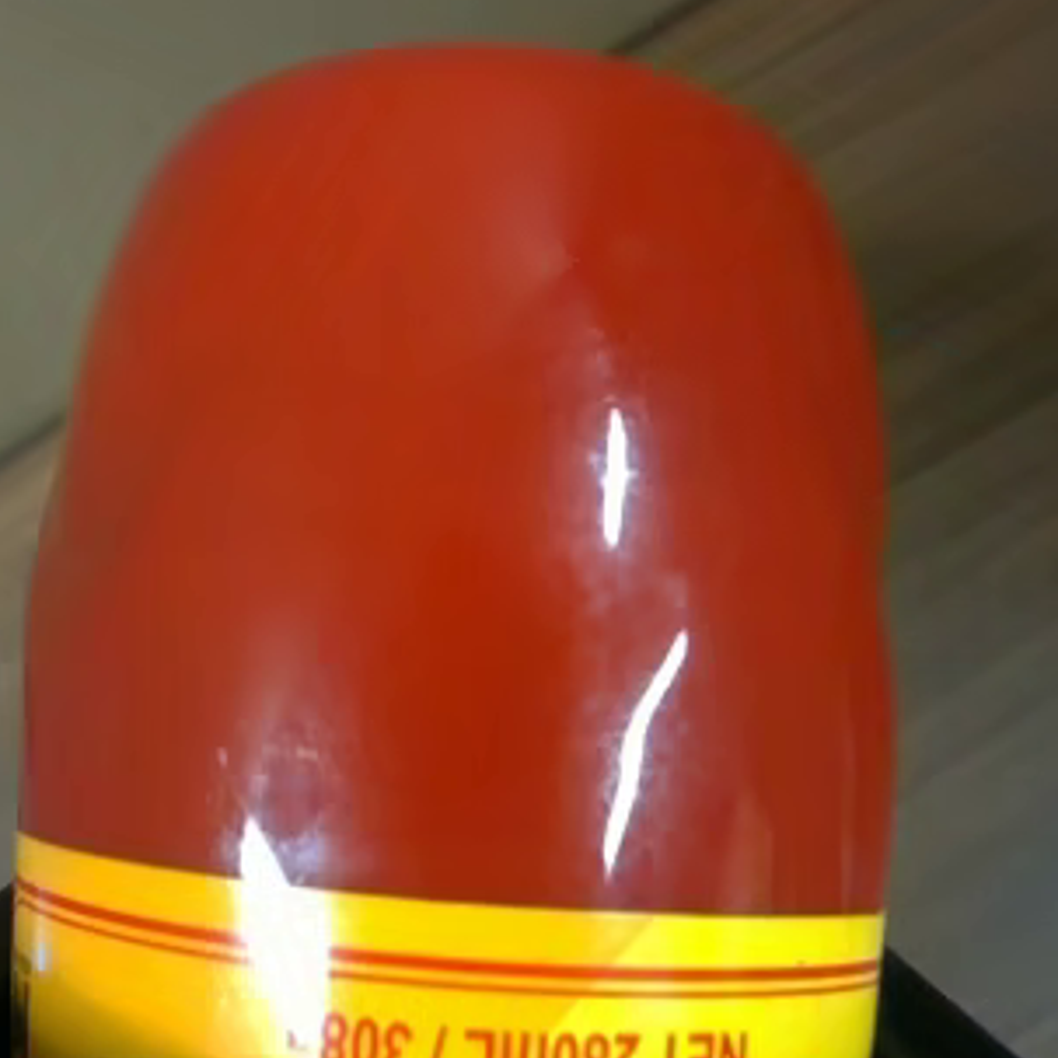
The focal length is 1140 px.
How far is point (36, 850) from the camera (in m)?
0.073
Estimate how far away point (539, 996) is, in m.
0.061
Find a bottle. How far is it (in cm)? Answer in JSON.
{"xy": [455, 808], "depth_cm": 6.2}
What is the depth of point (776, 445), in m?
0.070
